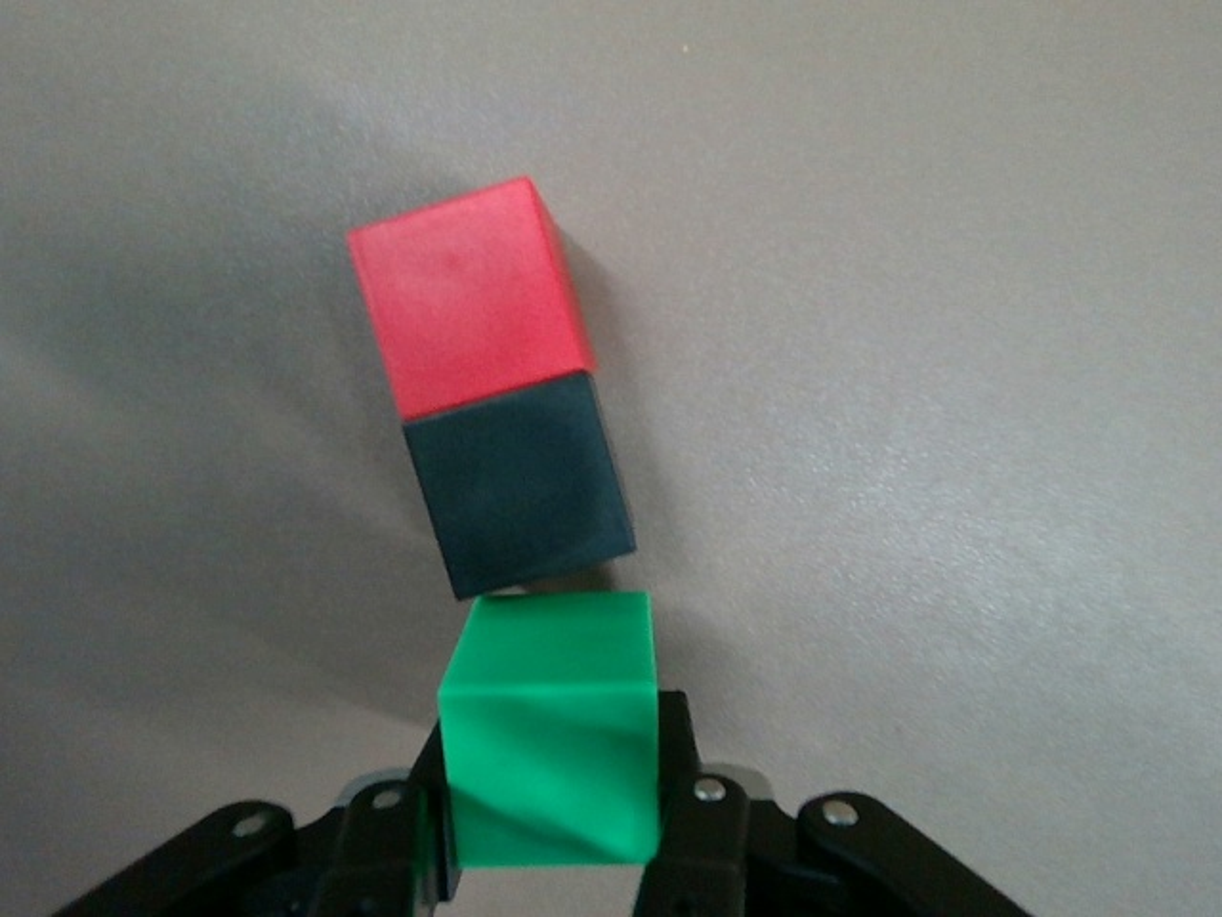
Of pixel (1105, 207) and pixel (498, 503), pixel (498, 503) is higher.
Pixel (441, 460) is 3.3 centimetres above the table.
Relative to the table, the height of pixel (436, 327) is 3.3 centimetres.
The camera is 16.9 centimetres above the table.
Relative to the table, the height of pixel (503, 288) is 3.3 centimetres.
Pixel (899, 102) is 0.0 centimetres above the table.
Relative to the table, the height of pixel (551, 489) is 3.3 centimetres.
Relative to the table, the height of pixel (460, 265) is 3.3 centimetres.
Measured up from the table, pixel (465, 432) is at 3.3 centimetres.
